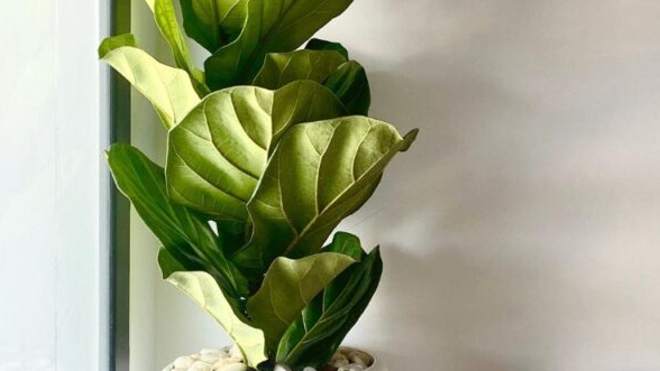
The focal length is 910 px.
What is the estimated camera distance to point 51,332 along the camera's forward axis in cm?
157

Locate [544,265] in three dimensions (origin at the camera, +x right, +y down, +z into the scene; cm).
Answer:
(49, 18, 203)

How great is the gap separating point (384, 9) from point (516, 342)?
81cm

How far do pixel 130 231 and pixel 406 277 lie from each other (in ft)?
1.97

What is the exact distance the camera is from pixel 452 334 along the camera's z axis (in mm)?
2027

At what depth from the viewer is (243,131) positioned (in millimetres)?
1440

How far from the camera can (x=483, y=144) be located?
2.03m

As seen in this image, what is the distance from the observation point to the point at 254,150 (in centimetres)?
146

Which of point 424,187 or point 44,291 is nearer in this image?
point 44,291

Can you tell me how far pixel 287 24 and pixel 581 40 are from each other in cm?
76

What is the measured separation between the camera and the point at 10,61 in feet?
4.60

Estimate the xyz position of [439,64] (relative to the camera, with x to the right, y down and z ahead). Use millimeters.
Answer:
(248, -273, 2033)

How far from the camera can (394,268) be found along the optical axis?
2.03 meters

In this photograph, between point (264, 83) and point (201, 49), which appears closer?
point (264, 83)

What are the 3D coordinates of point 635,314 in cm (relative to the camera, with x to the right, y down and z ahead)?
(70, 30, 202)

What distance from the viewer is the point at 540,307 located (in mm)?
2025

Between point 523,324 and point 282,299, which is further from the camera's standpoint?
point 523,324

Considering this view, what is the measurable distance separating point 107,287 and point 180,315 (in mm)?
279

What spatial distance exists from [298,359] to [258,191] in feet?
1.25

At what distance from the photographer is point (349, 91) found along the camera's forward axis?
5.78 ft

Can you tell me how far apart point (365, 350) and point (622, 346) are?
23.2 inches
